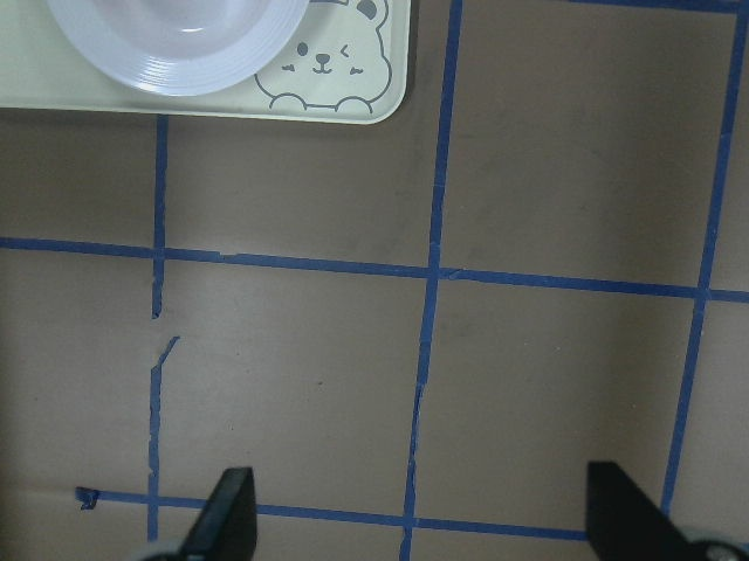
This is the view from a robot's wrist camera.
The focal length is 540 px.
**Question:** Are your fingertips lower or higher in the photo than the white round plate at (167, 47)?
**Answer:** lower

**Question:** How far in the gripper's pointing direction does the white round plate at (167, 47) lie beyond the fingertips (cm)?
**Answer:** 31.8

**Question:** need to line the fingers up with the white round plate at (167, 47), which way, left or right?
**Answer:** left

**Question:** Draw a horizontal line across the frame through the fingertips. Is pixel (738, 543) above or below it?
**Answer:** below

